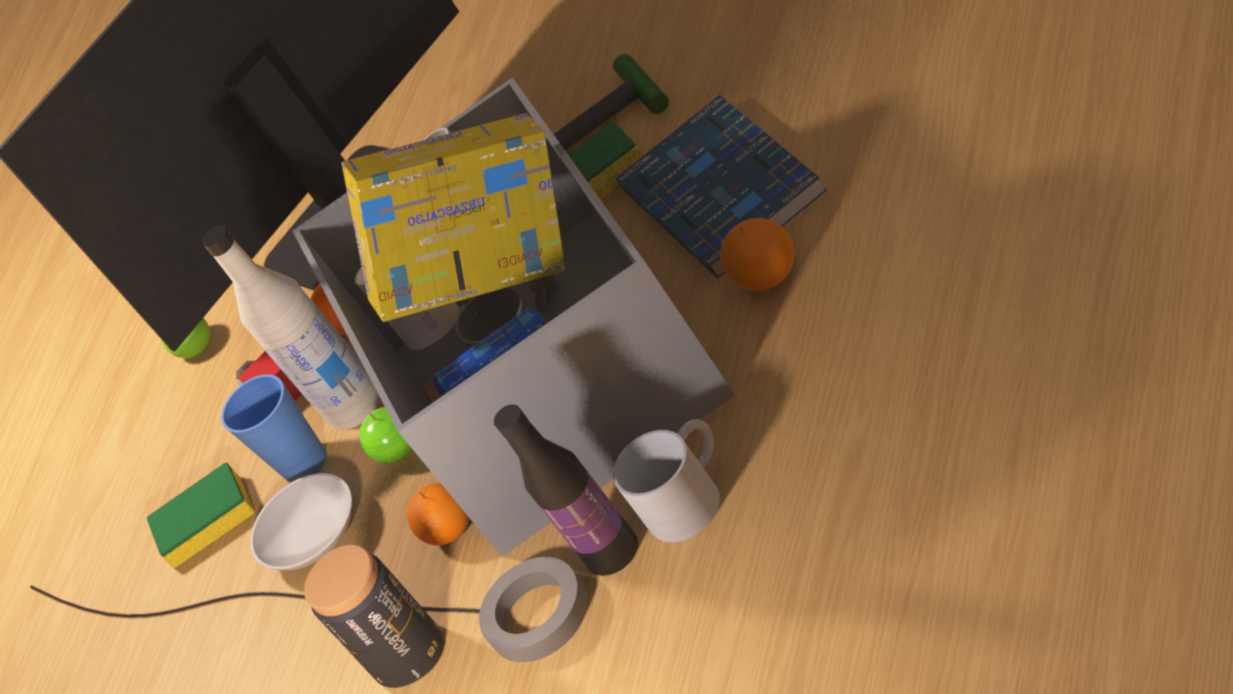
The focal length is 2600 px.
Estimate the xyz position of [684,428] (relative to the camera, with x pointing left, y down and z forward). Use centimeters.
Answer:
(-6.9, 8.3, 264.5)

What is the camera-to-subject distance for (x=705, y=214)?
9.592 ft

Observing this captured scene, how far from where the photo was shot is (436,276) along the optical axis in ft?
9.050

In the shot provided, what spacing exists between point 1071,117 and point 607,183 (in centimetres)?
56.5

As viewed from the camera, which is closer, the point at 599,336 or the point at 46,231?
the point at 599,336

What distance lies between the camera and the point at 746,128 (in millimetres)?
2988

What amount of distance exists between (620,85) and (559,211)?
0.208 metres

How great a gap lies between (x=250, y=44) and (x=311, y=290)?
0.320 metres

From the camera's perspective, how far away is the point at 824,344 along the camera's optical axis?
2.736m

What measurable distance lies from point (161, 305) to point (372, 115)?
0.368 m

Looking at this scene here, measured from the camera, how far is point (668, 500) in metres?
2.605

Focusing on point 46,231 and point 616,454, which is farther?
point 46,231

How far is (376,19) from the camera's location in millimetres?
3200

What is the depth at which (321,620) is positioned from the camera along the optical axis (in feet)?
8.604

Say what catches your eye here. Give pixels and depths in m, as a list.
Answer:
- cup (274, 427): 2.904 m
- sponge (200, 515): 2.976 m

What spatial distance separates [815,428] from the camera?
2.664 meters

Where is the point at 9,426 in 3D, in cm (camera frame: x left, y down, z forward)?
(77.2, 10.1, 331.1)

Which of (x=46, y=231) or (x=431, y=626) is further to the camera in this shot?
(x=46, y=231)
